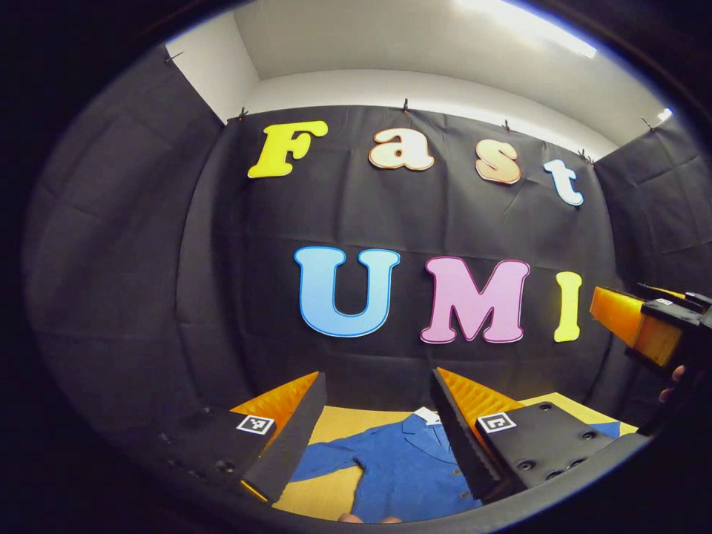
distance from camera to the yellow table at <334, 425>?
about 59 cm
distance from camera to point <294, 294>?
about 75 cm
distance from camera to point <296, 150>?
about 78 cm
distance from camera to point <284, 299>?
about 75 cm
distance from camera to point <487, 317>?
about 69 cm
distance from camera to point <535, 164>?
about 72 cm
